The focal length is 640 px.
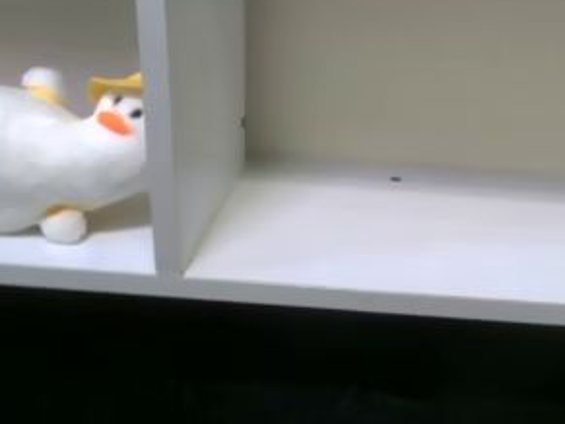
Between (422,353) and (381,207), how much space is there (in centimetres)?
9.7

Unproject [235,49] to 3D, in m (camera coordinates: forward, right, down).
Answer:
(0.427, -0.028, -0.104)

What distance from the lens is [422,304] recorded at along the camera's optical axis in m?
0.300

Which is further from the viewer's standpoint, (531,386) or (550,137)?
(550,137)

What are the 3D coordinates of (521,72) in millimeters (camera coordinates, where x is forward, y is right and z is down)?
(443, 169, -98)

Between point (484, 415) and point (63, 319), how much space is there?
0.916 feet

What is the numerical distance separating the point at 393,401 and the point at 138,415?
141mm

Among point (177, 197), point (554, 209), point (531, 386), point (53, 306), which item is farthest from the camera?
point (53, 306)

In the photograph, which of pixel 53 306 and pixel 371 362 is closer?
pixel 371 362

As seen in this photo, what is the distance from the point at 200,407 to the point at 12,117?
0.583 feet

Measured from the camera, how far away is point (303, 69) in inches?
18.19

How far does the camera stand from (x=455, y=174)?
467mm

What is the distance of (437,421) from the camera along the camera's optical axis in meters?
0.337

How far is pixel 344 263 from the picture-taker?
0.332 m

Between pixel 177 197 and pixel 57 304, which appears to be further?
pixel 57 304

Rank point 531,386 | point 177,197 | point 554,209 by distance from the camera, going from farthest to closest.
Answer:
1. point 554,209
2. point 531,386
3. point 177,197

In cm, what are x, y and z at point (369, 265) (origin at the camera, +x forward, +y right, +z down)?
(33.0, 4.6, 2.8)

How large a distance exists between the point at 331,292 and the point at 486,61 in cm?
23.3

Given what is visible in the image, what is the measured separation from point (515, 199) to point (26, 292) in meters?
0.349

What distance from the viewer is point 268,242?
13.91 inches

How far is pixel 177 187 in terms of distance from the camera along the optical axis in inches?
12.17

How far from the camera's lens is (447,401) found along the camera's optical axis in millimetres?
351

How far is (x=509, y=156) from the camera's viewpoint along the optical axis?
1.531 ft
